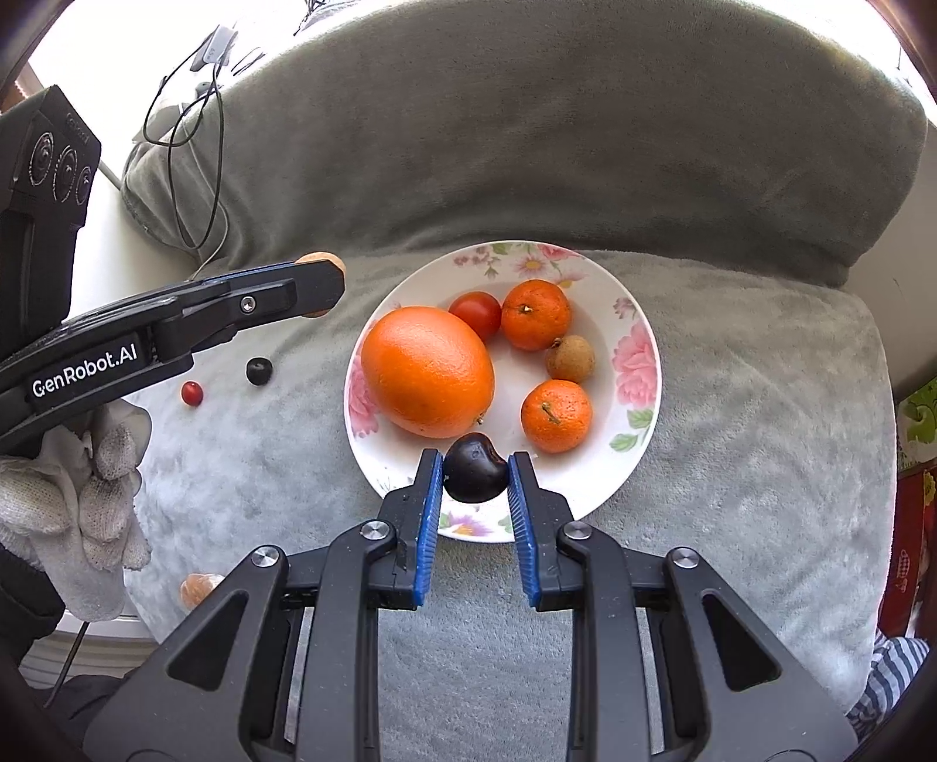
If the plate located at column 622, row 387 were shoved to the left across the picture, would it head toward the middle or the edge? Format: JSON
Answer:
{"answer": "the middle"}
Assuming they are the same real size, which would fill less of this camera's frame, the dark cherry located at column 473, row 466 or the large orange located at column 427, row 368? Format: JSON
Answer:
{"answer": "the large orange"}
For a time-of-flight sensor at the lens, would the dark cherry located at column 473, row 466 or the large orange located at column 427, row 368 return its echo earlier? Answer the dark cherry located at column 473, row 466 or the large orange located at column 427, row 368. Format: JSON
Answer:
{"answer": "the dark cherry"}
